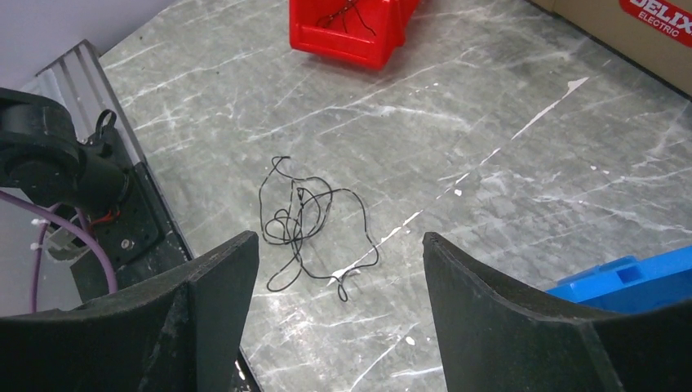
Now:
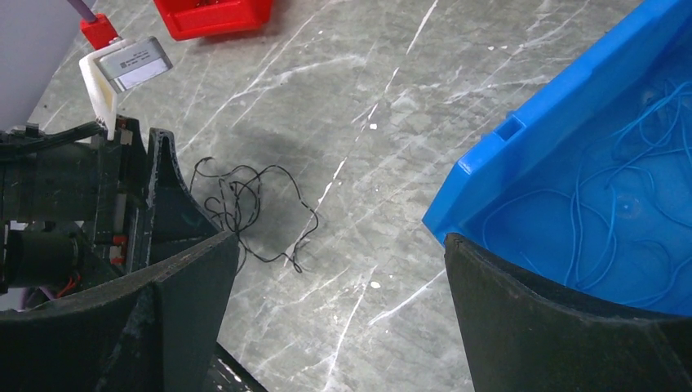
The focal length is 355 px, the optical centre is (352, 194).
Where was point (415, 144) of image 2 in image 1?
[492, 226]
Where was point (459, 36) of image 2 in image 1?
[566, 144]
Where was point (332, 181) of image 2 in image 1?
[401, 227]
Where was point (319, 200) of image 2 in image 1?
[382, 239]
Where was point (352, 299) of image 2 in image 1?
[382, 345]
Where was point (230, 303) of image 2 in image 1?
[257, 301]
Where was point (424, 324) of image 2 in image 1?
out of view
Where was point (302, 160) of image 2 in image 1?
[378, 194]
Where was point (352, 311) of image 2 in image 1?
[379, 357]
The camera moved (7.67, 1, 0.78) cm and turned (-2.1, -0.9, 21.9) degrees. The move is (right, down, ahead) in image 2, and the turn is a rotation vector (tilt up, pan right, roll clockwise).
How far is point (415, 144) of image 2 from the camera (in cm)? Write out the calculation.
Same point in image 1: (492, 226)
Lens distortion: small
With the camera's turn undone = (492, 226) rotated by (2.1, 0.9, -21.9) degrees = (498, 158)
Disparity in x = 498 - 415 = 83 px
Pixels from centre = 498 - 352 = 146 px
Depth = (focal length × move right - pixels from centre × move ahead) / disparity = (355 × 7.67 - 146 × 0.78) / 83 = (2722.85 - 113.88) / 83 = 2608.97 / 83 = 31.4 cm
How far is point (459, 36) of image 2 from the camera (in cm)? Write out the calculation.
Same point in image 1: (566, 144)
Lens distortion: small
With the camera's turn undone = (566, 144) rotated by (2.1, 0.9, -21.9) degrees = (538, 51)
Disparity in x = 538 - 459 = 79 px
Pixels from centre = 538 - 352 = 186 px
Depth = (focal length × move right - pixels from centre × move ahead) / disparity = (355 × 7.67 - 186 × 0.78) / 79 = (2722.85 - 145.08) / 79 = 2577.77 / 79 = 32.6 cm
